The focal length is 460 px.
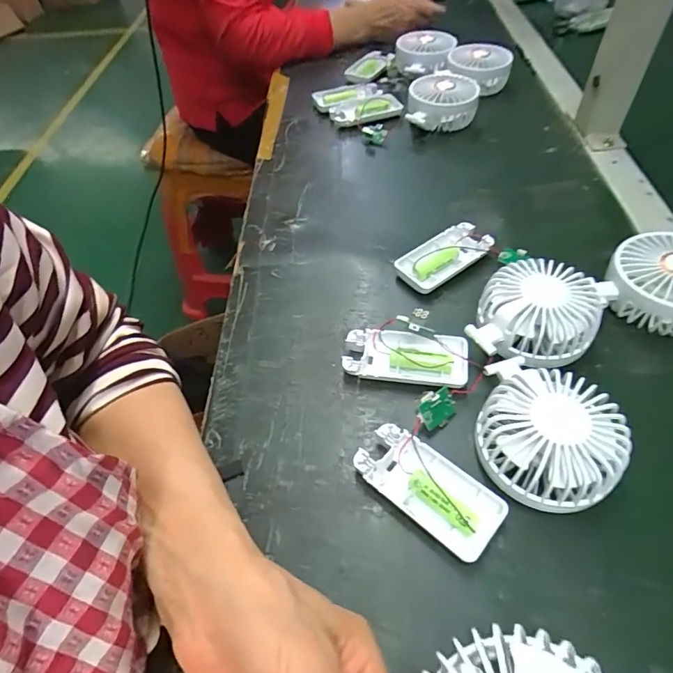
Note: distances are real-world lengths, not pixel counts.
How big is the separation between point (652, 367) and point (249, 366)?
0.320 m

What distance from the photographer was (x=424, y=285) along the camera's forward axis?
41.6 centimetres

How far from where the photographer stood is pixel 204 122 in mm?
870

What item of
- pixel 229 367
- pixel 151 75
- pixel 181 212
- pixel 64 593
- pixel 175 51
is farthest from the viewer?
pixel 151 75

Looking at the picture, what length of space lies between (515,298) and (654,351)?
12.6 cm

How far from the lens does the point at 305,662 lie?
6.95 inches

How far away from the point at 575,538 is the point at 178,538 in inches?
9.10

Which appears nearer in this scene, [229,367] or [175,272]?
[229,367]

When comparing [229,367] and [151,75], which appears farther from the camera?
[151,75]

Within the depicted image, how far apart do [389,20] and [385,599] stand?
826 millimetres

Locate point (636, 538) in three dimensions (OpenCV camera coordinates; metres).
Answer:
(0.182, 0.123, 0.278)

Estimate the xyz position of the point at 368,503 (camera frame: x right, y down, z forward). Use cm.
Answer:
(2.1, 11.1, 30.4)

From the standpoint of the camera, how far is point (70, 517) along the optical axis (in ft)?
0.588

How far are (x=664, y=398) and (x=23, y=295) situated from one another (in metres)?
0.417

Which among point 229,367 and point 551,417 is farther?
point 229,367

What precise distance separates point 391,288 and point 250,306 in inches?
5.18

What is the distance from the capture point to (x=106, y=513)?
18.9cm

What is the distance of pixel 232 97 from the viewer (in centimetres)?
79.5

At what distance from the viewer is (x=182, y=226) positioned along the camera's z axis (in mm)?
1085

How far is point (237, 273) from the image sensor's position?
45.1 centimetres

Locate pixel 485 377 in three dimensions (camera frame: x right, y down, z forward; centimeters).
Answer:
(11.1, 3.1, 34.0)

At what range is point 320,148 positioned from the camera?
588 millimetres

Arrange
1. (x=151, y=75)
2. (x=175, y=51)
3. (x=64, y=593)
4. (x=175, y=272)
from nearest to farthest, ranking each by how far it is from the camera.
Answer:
(x=64, y=593)
(x=175, y=51)
(x=175, y=272)
(x=151, y=75)
